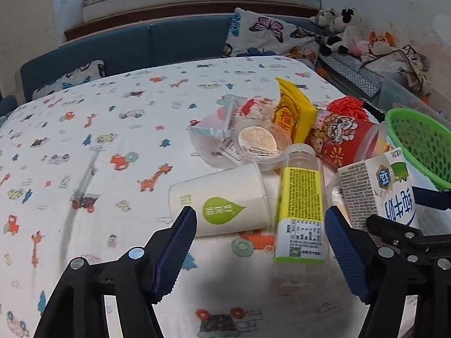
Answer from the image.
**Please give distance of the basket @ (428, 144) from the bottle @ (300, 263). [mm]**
about 555 mm

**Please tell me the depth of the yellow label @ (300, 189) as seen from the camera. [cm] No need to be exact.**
about 19 cm

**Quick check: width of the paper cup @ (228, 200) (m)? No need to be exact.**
about 0.05 m

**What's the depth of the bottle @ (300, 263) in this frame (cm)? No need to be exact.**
about 14 cm

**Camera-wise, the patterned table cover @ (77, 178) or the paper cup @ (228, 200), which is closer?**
the paper cup

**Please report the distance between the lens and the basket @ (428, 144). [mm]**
about 474 mm

